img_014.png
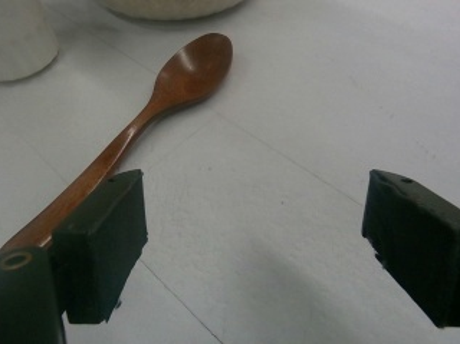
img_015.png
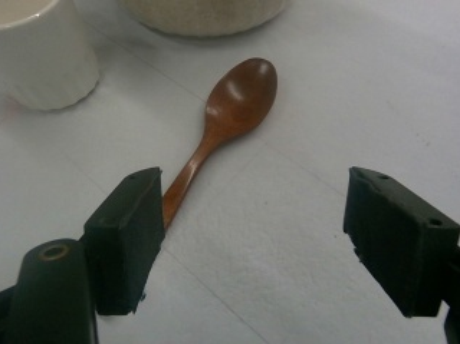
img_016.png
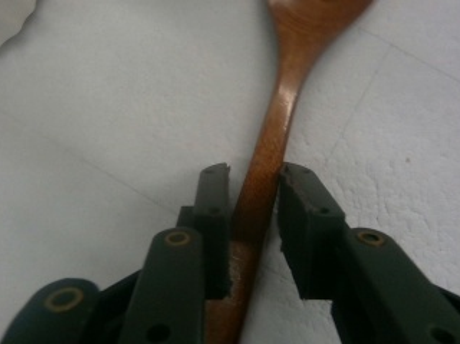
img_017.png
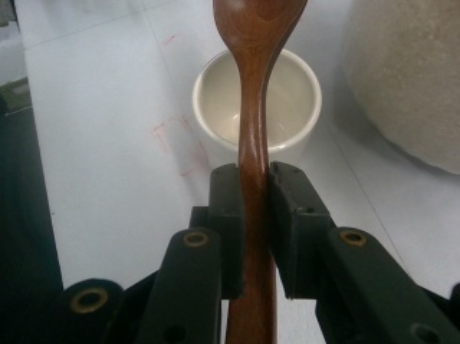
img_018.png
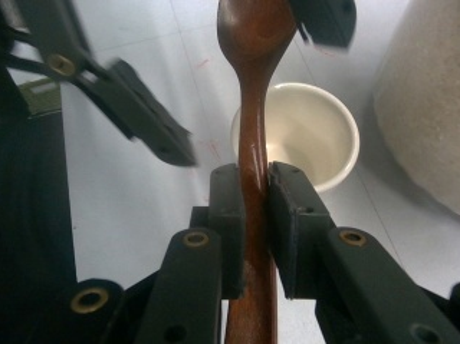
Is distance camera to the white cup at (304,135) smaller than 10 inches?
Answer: Yes.
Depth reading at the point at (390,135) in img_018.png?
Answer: Maybe 8.0 inches.
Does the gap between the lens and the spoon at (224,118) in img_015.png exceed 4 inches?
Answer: Yes.
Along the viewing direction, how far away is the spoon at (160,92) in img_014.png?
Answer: Around 7.6 inches.
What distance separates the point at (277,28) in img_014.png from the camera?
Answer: Estimated at 9.9 inches.
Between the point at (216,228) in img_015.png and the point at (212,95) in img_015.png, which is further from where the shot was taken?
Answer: Looks like the point at (212,95) in img_015.png.
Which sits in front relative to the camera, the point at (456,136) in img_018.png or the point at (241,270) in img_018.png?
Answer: The point at (241,270) in img_018.png is closer.
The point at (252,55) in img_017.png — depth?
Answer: 4.4 inches.
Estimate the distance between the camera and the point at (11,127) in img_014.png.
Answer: Its depth is about 7.4 inches.
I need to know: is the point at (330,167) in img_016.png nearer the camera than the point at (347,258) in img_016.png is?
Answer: No.
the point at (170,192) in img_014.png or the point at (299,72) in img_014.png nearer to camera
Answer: Pretty sure it's the point at (170,192) in img_014.png.
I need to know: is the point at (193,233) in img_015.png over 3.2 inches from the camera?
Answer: Yes.
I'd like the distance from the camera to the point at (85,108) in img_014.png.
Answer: That's 7.8 inches.
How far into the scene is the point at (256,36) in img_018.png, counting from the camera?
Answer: 4.2 inches, roughly.
